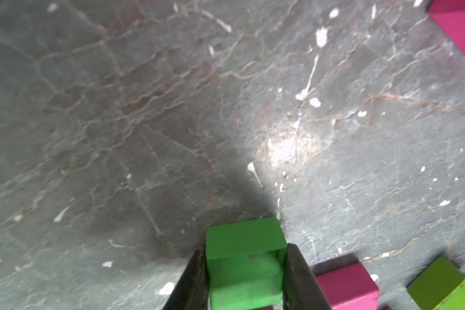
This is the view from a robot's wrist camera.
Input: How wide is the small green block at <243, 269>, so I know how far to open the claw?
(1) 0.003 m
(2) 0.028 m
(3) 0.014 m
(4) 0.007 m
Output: (2) 0.028 m
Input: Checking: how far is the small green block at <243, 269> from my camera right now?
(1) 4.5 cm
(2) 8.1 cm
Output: (2) 8.1 cm
